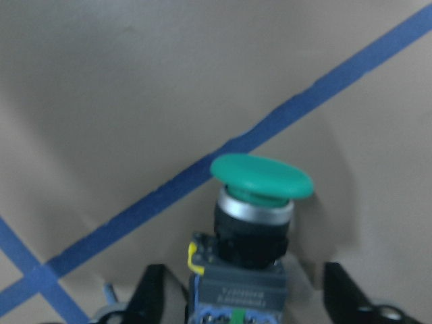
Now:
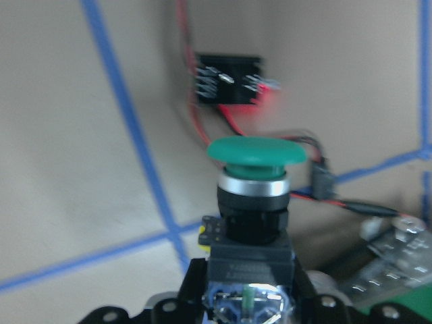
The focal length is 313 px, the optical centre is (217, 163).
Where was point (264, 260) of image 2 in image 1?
moved
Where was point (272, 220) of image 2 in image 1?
moved
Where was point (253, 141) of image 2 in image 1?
moved
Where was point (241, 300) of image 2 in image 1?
on the gripper
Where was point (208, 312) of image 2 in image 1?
on the gripper
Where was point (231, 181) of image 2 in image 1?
moved
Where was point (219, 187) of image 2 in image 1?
moved
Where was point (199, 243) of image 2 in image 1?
moved
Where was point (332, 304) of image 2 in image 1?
on the gripper
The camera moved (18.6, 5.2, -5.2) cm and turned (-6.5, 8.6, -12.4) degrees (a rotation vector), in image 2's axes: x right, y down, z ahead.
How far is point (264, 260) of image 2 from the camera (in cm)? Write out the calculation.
In image 1: it moved, so can't triangulate
Depth by eye ≈ 12.4 cm
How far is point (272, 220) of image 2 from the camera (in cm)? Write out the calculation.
In image 1: it moved, so can't triangulate
Depth by eye ≈ 12.8 cm
